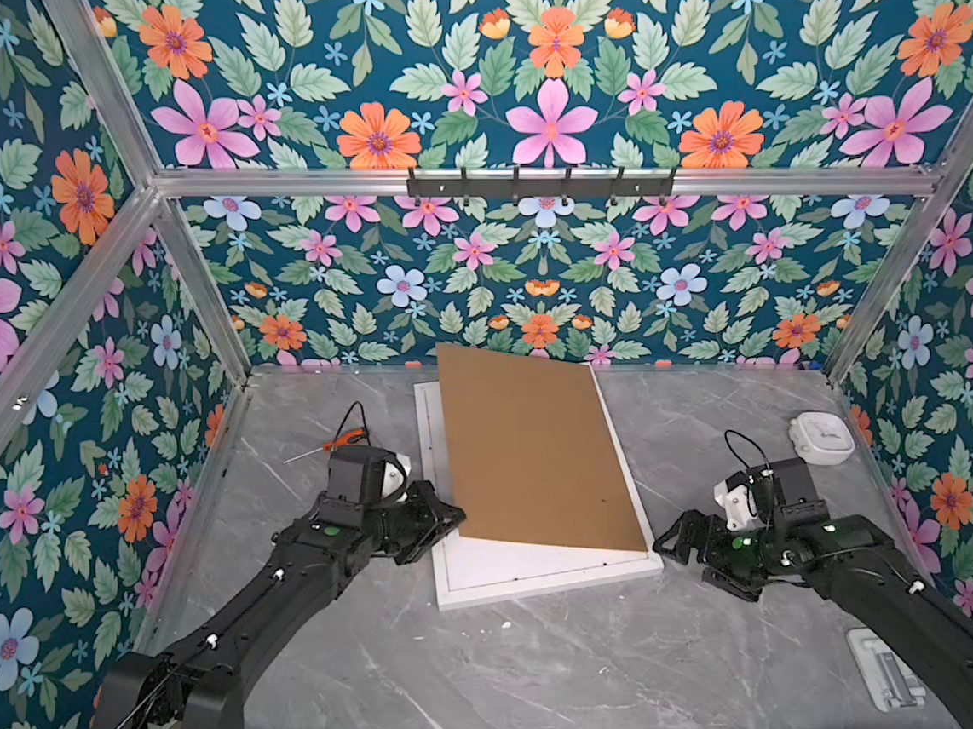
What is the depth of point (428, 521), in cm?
75.4
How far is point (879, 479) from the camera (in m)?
1.122
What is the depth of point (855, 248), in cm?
105.8
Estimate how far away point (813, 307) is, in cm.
115.3
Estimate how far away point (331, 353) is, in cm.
122.8
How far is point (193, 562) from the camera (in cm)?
98.6
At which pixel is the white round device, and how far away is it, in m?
(819, 439), 1.074 m
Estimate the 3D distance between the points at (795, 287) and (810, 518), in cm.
61.0
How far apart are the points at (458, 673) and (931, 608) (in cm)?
57.6
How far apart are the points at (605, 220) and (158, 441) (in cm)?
80.6
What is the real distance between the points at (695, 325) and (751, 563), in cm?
59.1
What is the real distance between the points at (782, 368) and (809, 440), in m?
0.246
